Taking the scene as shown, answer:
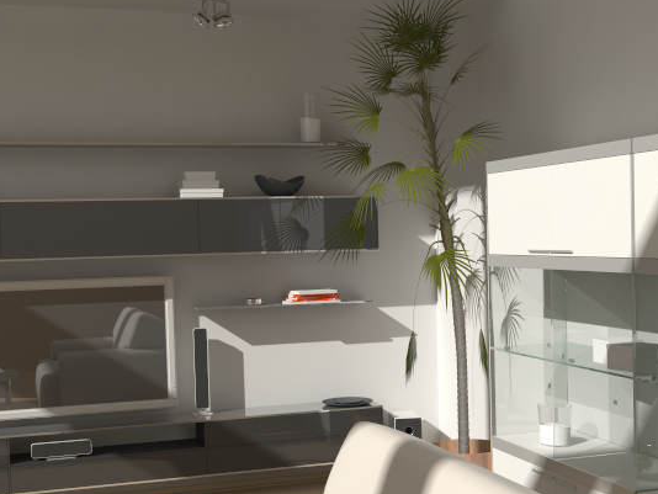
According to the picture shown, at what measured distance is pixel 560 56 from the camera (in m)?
5.09

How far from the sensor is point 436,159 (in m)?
5.58

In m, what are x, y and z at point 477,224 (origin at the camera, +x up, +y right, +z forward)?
(0.12, 0.82, 6.03)

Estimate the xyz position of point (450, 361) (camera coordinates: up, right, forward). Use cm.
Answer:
(-68, 72, 645)

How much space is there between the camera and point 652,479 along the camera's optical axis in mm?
3825

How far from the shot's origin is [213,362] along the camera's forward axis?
624 cm

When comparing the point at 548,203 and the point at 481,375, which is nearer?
the point at 548,203

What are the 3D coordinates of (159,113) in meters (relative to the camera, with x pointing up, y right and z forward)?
(0.74, -0.94, 6.16)

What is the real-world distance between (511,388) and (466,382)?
683 mm

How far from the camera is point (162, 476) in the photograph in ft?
19.2

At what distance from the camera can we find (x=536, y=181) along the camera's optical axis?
14.7 feet

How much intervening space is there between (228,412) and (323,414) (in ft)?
1.76

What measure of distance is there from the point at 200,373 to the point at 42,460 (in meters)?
0.94

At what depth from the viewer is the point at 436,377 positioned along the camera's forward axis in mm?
6638

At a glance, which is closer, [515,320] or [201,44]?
[515,320]

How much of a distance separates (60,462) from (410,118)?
9.20 feet

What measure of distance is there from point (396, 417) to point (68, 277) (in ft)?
6.58

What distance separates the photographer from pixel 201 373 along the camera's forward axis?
609cm

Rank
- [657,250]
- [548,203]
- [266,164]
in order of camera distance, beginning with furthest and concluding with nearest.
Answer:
1. [266,164]
2. [548,203]
3. [657,250]

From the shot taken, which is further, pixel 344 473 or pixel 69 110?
pixel 69 110

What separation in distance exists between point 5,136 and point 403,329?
8.21ft

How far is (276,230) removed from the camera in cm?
604

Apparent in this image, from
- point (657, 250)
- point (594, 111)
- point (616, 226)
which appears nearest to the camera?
point (657, 250)
